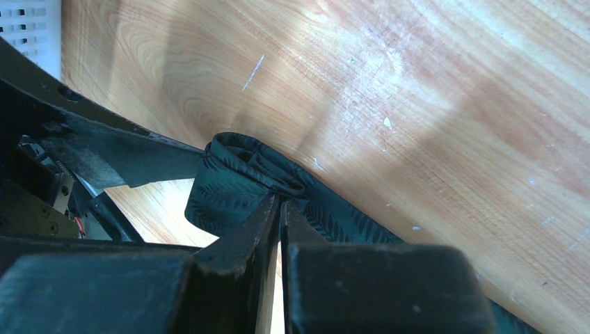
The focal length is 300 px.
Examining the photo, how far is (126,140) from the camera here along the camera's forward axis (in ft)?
0.484

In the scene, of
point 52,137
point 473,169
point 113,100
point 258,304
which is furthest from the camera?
point 113,100

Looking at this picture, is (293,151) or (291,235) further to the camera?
(293,151)

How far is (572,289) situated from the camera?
4.09 inches

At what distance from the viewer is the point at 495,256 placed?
0.375ft

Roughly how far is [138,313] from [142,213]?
268 millimetres

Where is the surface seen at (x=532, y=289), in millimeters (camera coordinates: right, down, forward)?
(90, 47, 111)

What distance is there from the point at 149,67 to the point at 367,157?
154 mm

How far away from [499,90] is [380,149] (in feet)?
0.151

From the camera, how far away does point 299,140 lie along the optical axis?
0.485 feet

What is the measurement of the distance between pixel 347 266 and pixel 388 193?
10.5 centimetres

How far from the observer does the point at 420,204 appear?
0.124 metres

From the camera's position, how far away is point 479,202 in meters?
0.111

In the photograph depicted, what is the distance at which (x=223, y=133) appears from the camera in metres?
0.159

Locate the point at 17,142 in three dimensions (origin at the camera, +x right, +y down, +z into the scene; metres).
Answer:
(-0.126, -0.010, 0.135)

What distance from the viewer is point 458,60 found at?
101 millimetres

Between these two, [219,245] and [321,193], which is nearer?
[219,245]

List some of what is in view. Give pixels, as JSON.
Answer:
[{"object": "dark green leaf-print fabric tie", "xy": [226, 191]}]
